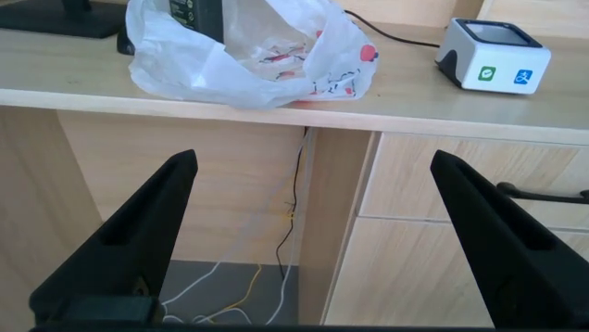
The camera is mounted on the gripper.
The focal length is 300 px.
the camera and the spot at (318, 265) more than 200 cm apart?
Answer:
No
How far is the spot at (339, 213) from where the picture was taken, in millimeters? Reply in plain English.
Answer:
Measured from the camera, the spot at (339, 213) is 490 mm away.
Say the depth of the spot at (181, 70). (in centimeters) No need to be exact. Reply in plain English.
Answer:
The spot at (181, 70) sits 23 cm from the camera.
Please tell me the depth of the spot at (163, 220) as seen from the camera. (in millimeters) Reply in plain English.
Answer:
The spot at (163, 220) lies at roughly 94 mm from the camera.
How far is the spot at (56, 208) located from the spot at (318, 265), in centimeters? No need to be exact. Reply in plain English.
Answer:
The 3D distance between the spot at (56, 208) and the spot at (318, 265) comes to 71 cm.
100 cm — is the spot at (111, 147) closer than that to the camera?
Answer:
Yes
